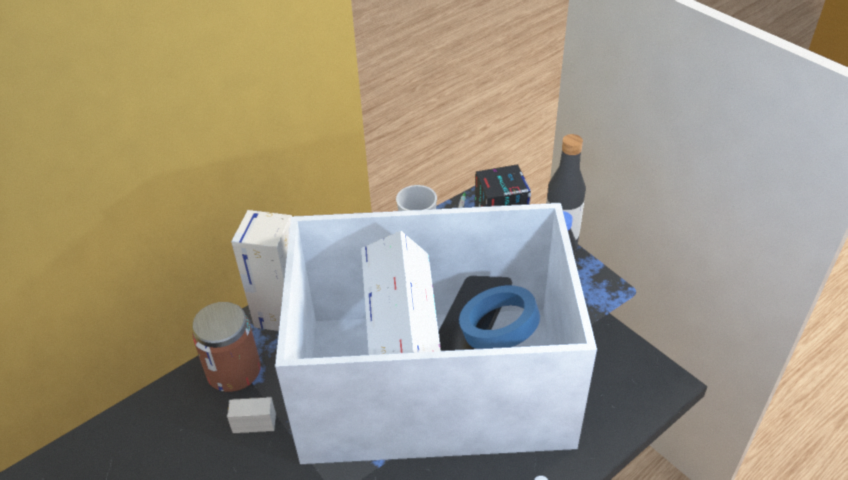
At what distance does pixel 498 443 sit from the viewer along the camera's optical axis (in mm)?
1105

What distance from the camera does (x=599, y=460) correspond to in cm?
111.1

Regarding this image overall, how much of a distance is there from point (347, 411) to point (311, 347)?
8.37 inches

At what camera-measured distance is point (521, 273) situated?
48.84 inches

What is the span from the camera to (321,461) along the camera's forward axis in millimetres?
1117

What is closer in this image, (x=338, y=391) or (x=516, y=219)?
(x=338, y=391)

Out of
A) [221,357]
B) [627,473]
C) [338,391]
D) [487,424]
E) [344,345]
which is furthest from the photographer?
[627,473]

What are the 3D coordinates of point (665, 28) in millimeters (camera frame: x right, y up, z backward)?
(377, 330, -1278)

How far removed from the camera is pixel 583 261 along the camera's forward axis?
54.24 inches

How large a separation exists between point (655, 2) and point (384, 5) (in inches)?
88.07

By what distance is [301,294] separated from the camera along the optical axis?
115.0cm

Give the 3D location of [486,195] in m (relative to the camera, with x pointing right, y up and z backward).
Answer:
(0.100, 0.071, -1.314)

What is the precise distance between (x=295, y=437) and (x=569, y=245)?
442 millimetres

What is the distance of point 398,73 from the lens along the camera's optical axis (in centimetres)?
299.8

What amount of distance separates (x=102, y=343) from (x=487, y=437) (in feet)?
2.68

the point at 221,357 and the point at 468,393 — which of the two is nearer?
the point at 468,393

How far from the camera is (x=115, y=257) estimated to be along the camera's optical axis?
144.6 cm

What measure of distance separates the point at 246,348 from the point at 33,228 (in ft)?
1.43

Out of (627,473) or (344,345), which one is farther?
(627,473)

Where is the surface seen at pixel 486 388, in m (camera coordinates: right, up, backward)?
(0.077, -0.184, -1.015)

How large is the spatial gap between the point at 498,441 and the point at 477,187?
0.45 m

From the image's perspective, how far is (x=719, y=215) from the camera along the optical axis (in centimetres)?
137.4

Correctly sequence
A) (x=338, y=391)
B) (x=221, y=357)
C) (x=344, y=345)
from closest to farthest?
(x=338, y=391) < (x=221, y=357) < (x=344, y=345)
